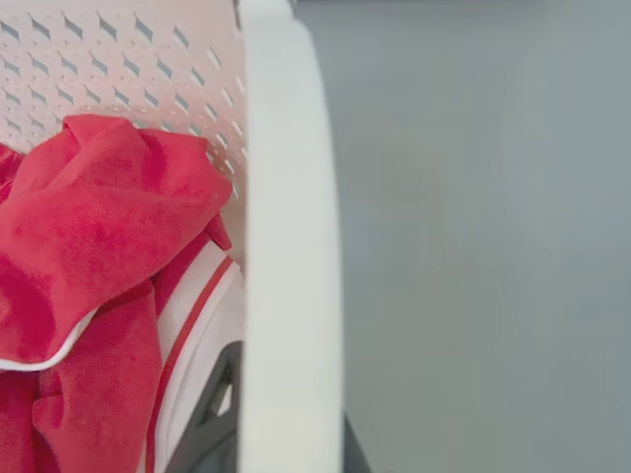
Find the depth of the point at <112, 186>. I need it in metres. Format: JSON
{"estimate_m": 0.154}
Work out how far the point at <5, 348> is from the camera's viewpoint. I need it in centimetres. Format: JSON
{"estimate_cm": 12.1}
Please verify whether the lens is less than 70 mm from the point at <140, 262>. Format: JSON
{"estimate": false}
